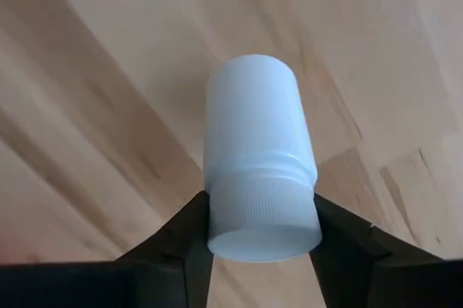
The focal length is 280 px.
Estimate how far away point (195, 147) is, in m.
0.16
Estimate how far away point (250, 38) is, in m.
0.13
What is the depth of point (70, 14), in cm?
12.9
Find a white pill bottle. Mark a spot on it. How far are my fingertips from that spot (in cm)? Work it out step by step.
Where the fingertips would meet: pixel (261, 202), depth ≈ 10.9 cm
White pill bottle: pixel (259, 158), depth ≈ 8.4 cm
Ahead = object depth - fingertip depth = 8.4 - 10.9 = -2.5 cm
Right of the fingertips ≈ -0.3 cm
Down from the fingertips ≈ -1.7 cm
Straight-line distance = sqrt(ahead^2 + right^2 + down^2) = sqrt((-2.5)^2 + (-0.3)^2 + (-1.7)^2) = 3.0 cm
